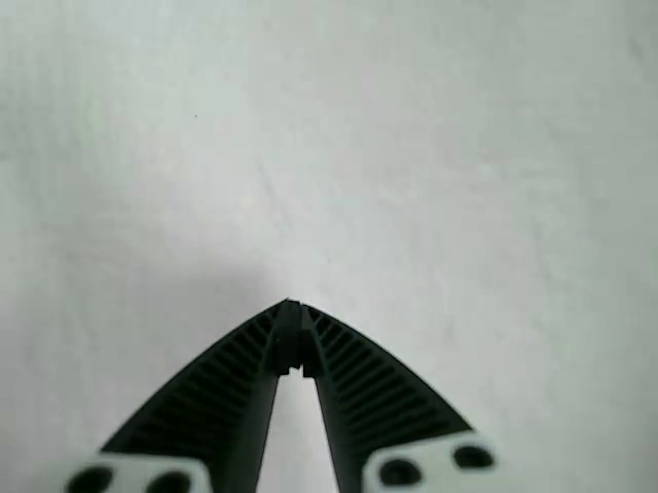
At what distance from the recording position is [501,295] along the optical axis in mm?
145

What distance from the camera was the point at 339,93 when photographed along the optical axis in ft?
0.498

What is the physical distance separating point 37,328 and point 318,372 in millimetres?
112

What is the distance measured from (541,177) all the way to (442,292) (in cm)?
4.7

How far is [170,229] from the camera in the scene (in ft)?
0.510

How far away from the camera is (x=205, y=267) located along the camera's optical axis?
154 mm

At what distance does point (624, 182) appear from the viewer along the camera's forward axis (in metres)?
0.143

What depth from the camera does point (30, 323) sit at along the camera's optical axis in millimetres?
160

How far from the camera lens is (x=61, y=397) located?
0.158 meters

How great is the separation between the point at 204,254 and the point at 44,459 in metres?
0.089

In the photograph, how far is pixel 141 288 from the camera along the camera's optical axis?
15.6 centimetres

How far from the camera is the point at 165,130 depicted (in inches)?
6.18

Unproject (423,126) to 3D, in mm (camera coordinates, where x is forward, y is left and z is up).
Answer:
(149, -30, 38)

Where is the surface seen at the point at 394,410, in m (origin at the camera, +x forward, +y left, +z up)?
(0.088, -0.012, -0.031)

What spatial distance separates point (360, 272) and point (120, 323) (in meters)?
0.082

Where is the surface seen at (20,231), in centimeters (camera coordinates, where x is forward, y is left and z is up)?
(16.1, 10.7, 0.5)

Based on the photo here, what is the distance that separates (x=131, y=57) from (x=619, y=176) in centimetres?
16.3

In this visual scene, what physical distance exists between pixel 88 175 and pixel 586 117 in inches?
6.42
